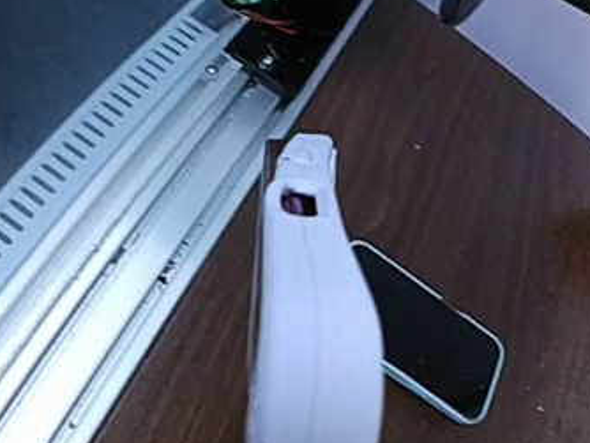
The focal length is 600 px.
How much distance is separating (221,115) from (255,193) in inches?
2.56

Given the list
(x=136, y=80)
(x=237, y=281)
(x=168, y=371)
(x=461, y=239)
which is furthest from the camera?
(x=461, y=239)

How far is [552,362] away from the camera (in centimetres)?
46.9

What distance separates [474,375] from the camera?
1.361 ft

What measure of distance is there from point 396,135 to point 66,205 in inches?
11.13

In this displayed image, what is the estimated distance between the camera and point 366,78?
0.523 metres

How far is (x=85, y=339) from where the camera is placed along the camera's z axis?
1.062 ft

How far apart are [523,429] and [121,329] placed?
30.8cm

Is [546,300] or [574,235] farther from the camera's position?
[574,235]

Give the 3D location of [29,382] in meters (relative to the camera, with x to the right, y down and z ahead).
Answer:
(-0.144, 0.090, 0.299)

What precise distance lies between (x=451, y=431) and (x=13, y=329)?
294 mm

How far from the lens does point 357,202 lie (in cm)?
45.4

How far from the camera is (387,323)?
40.5cm

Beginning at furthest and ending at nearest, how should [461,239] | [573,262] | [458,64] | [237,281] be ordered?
1. [458,64]
2. [573,262]
3. [461,239]
4. [237,281]

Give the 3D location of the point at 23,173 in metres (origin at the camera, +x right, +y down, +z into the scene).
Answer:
(-0.169, -0.027, 0.347)

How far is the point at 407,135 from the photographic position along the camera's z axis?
0.511 metres

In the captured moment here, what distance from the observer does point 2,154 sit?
0.345 meters

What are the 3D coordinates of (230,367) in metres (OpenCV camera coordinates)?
(-0.039, 0.089, 0.355)

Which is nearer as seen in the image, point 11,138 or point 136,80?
point 11,138

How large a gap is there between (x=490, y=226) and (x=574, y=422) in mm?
188

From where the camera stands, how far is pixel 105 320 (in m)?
0.333

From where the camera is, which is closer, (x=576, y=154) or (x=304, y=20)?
(x=304, y=20)
